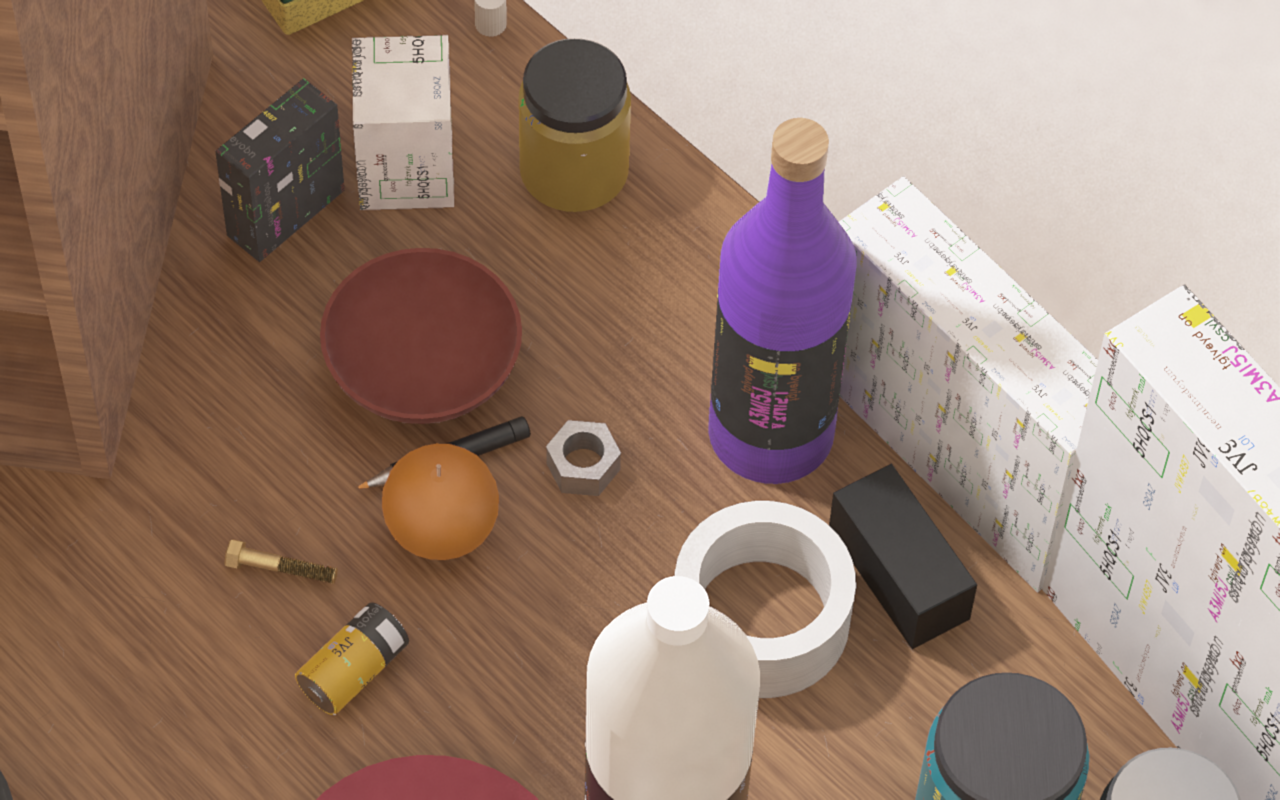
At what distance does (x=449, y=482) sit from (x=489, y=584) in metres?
0.074

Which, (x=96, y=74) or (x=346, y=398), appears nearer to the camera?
(x=96, y=74)

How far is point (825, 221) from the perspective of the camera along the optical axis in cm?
199.9

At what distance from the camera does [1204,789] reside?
1.962 m

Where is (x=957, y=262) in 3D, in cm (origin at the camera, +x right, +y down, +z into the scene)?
(18.0, -7.8, 207.0)

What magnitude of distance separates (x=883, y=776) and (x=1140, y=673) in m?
0.158

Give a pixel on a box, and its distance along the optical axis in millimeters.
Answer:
(902, 556), 2106 millimeters

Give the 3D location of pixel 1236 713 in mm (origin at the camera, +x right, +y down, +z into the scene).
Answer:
(327, 172, 2003)

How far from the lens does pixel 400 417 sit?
215.8 centimetres

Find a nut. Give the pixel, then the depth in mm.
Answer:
(588, 440), 2180 mm

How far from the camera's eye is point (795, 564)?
2.143 m

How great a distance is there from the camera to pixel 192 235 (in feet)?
7.425

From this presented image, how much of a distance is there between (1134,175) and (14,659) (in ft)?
4.282

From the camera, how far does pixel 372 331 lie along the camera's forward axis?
2222mm

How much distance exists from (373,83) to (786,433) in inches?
13.17

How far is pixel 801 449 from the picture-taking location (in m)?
2.152

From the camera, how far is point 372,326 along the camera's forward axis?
222.3cm

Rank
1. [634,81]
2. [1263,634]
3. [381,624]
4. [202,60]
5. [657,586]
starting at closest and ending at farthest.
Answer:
[657,586] < [1263,634] < [381,624] < [202,60] < [634,81]

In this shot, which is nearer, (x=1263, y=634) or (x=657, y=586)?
(x=657, y=586)
